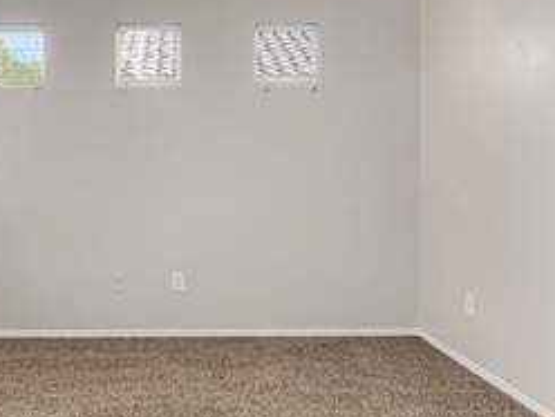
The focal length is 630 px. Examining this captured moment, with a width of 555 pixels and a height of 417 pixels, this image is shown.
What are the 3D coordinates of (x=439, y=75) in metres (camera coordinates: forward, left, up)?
(4.20, -0.98, 0.85)

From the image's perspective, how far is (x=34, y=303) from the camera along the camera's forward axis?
402 cm

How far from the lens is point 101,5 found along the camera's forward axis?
394cm

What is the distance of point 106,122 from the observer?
4020mm

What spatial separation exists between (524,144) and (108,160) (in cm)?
238

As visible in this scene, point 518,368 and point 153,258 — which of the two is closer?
point 518,368

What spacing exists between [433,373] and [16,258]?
8.54 feet

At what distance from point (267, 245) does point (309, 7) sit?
1613 mm

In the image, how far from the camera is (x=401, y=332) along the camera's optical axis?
4.54m

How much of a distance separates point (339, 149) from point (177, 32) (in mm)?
1330

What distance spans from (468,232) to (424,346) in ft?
2.78

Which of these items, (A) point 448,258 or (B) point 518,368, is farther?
(A) point 448,258

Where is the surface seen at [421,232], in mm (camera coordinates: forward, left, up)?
(4512, -908, -138)

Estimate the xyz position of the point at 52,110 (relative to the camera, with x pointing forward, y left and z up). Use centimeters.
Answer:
(393, 149, 64)

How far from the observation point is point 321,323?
175 inches

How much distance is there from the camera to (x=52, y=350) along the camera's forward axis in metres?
3.78

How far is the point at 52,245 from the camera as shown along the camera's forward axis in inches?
158

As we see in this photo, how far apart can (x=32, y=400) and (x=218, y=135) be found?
2014mm

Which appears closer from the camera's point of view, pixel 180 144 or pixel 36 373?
pixel 36 373

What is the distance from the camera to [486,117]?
12.2ft

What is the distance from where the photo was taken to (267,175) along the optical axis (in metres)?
4.28
